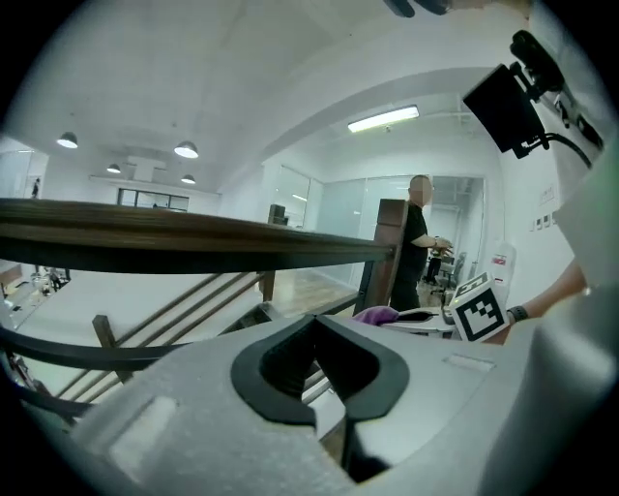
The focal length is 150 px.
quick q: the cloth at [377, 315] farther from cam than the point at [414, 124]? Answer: nope
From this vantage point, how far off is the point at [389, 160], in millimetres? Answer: 2431mm
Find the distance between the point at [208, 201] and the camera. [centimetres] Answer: 584.5cm
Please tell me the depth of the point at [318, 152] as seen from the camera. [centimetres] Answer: 339.3cm
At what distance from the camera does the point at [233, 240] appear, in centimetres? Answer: 19.7cm
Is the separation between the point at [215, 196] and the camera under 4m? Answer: nope
